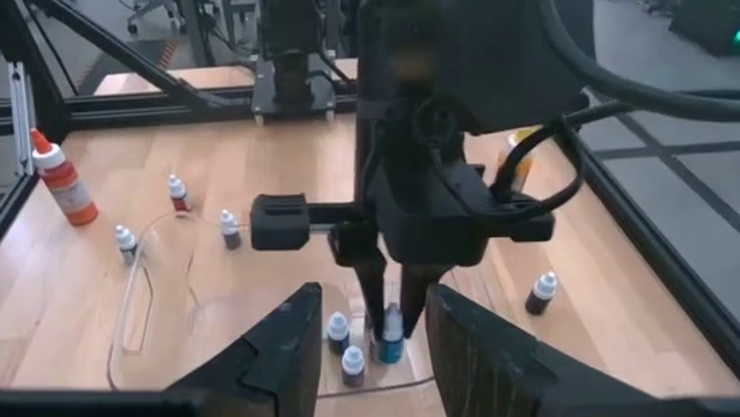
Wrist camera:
width check, the bottle at (x=57, y=170) vs 2 inches: is it wider
Yes or no?
No
What would a ruler say the bottle at (x=57, y=170) is, lengthwise? No need to be exact.
I'd put the bottle at (x=57, y=170) at 4 inches.
